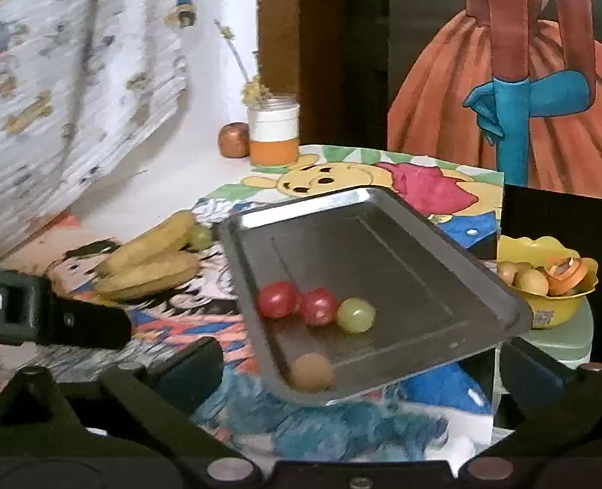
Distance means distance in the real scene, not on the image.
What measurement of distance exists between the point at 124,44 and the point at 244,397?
1.518 feet

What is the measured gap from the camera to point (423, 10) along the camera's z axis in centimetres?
73.5

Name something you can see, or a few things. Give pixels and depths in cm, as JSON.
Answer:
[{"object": "cartoon cloth", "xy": [332, 425], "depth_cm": 23.9}, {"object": "shiny metal tray", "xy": [415, 253], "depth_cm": 40.2}, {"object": "painted poster", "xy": [534, 62], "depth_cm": 68.1}]

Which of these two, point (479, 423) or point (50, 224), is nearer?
point (479, 423)

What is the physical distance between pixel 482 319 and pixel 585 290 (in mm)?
432

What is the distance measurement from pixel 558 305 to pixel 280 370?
1.767ft

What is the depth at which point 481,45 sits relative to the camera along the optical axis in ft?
2.346

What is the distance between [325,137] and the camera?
0.832 metres

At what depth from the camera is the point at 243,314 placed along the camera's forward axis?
32.7 centimetres

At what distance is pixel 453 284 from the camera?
0.351m

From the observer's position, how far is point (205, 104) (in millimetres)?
710

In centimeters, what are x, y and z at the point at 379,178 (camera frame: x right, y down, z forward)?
(10.6, -9.0, 59.4)

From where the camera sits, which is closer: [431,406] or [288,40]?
[431,406]

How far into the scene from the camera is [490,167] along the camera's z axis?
0.811m

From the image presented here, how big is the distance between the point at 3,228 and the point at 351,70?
27.93 inches

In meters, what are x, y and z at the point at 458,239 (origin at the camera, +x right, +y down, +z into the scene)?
(0.151, -0.005, 0.410)

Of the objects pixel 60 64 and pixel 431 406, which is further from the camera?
pixel 60 64

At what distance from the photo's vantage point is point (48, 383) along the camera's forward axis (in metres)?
0.078
